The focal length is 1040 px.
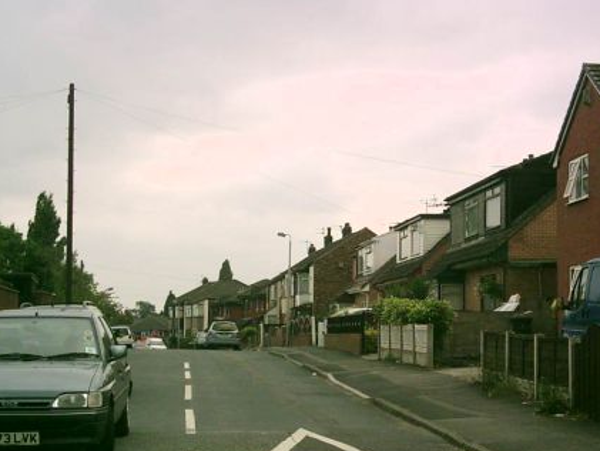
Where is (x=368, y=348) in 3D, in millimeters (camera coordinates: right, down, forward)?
(2503, 4515, 38040)

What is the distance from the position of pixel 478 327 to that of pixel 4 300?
43.6ft

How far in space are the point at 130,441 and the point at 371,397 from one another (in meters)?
8.53

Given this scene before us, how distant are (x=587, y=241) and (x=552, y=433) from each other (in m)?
14.1

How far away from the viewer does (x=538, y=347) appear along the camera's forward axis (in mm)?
18343

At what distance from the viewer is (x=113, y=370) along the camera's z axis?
1238 centimetres

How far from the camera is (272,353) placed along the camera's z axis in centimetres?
4233

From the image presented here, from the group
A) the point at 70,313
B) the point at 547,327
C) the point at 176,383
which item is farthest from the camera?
the point at 547,327

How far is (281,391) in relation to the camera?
2266 centimetres

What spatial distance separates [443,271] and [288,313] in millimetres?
27926

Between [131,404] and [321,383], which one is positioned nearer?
[131,404]

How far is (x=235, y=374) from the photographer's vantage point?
1099 inches

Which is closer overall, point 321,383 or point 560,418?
point 560,418

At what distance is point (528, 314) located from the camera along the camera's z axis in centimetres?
2498

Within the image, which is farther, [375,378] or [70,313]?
[375,378]

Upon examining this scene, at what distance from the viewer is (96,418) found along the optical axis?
35.9ft

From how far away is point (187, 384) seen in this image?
24268 millimetres

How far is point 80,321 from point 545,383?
876 centimetres

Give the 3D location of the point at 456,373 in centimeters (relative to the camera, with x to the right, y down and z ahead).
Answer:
(385, 363, 2542)

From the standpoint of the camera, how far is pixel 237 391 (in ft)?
73.5

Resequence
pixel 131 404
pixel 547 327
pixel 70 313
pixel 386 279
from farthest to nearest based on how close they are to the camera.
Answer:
pixel 386 279
pixel 547 327
pixel 131 404
pixel 70 313

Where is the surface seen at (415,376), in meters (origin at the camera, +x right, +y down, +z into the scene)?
(2.82, 3.67, 25.29)

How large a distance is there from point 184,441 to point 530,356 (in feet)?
25.4
